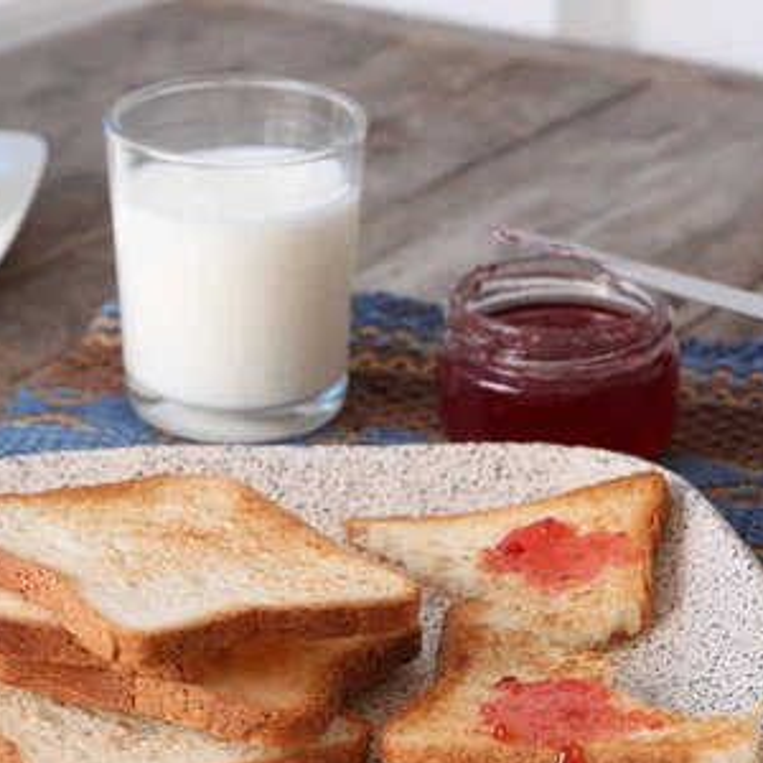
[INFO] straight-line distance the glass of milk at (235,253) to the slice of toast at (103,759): 9.0 inches
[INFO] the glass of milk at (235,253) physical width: 2.9 inches
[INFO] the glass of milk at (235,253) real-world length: 4.4 inches
